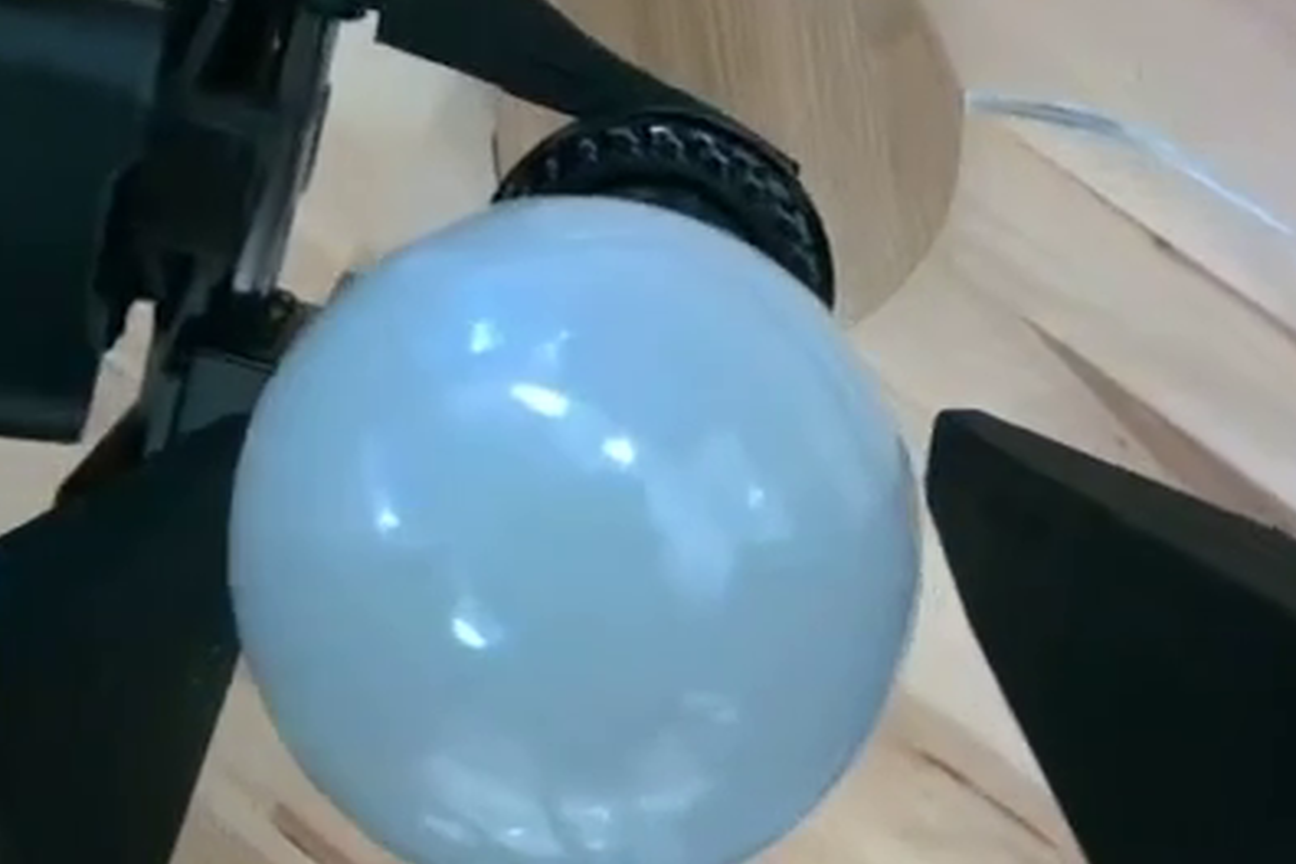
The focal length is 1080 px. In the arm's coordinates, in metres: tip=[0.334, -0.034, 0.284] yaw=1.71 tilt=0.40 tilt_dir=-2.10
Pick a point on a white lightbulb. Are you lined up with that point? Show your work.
White lightbulb: at (574, 551)
Where the gripper would land: (638, 465)
Offset right in the picture ≈ 0.001 m
Offset up in the picture ≈ 0.001 m
Picture right, in the arm's axes = (cos(yaw), sin(yaw)) = (cos(1.71), sin(1.71)) = (-0.139, 0.990)
Picture up, in the arm's axes = (-sin(yaw), cos(yaw)) = (-0.990, -0.139)
Move = offset right × picture right + offset up × picture up = 0.001 × (-0.139, 0.990) + 0.001 × (-0.990, -0.139) = (-0.001, 0.001) m
Target = tip + move = (0.334, -0.034) + (-0.001, 0.001) = (0.333, -0.033) m
Distance to move = √((-0.001)² + 0.001²) = 0.001 m
Lined up (within 0.02 m)? 0.001 < 0.02, so yes
